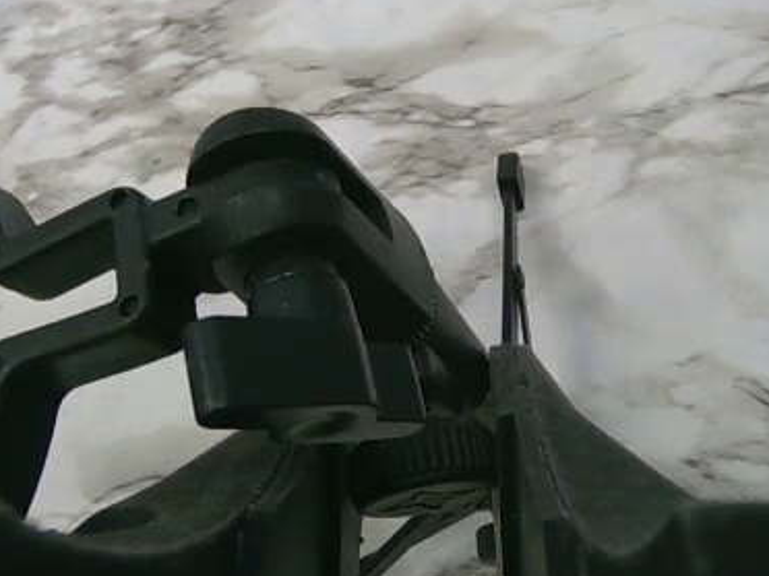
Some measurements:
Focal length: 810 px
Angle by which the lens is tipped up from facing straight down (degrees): 30 deg
